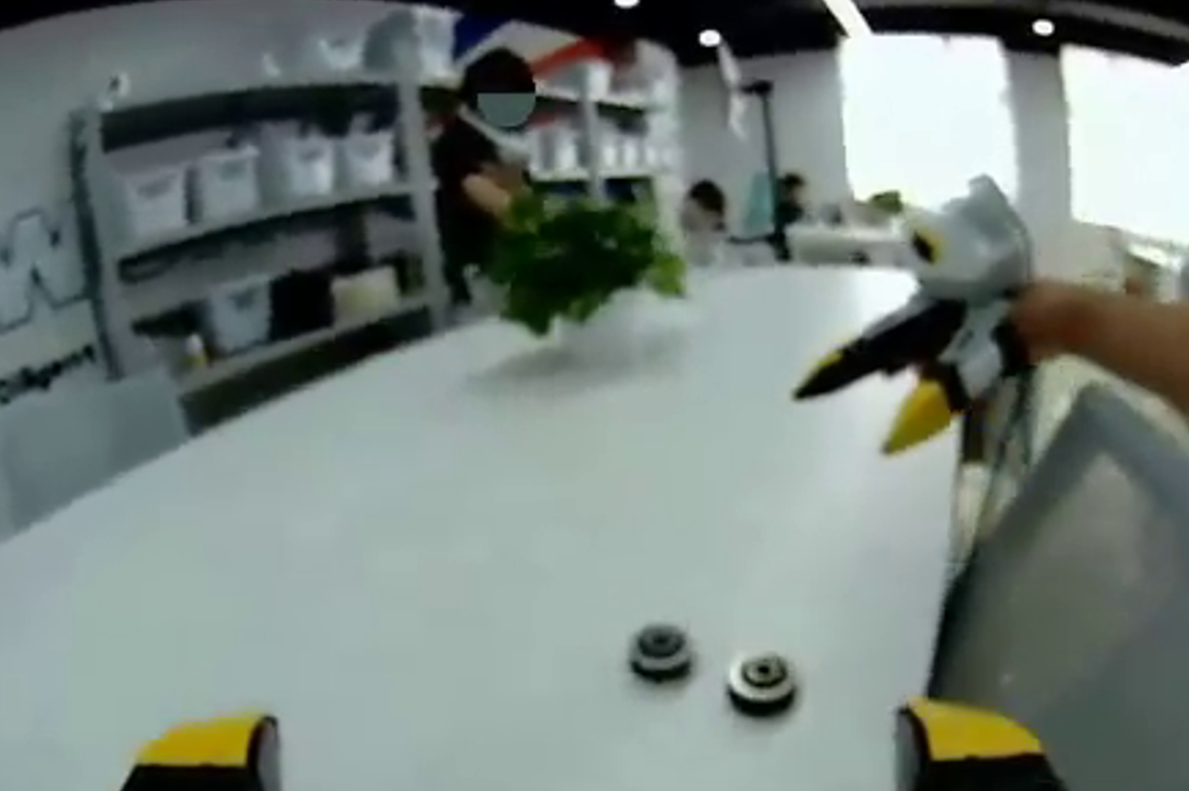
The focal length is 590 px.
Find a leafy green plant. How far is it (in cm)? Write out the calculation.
Pixel: (564, 254)
Edge pixels: (491, 276), (657, 229)
Apparent size = √((657 - 491)² + (276 - 229)²) = 173 px
Physical size ≈ 28.4 cm
Depth = focal length × physical size / apparent size = 590 × 28.4 / 173 = 96.9 cm
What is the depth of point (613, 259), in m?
0.891
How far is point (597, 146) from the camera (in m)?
3.414
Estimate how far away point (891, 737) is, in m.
0.270
